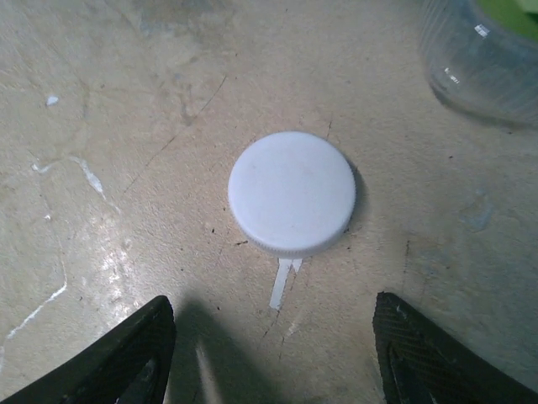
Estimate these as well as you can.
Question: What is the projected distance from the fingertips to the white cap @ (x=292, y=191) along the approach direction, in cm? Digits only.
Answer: 2.3

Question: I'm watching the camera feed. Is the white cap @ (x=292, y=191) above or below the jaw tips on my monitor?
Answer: above

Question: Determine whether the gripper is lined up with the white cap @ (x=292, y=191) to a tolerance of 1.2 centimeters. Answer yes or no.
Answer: no

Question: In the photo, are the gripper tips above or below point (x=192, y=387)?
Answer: above

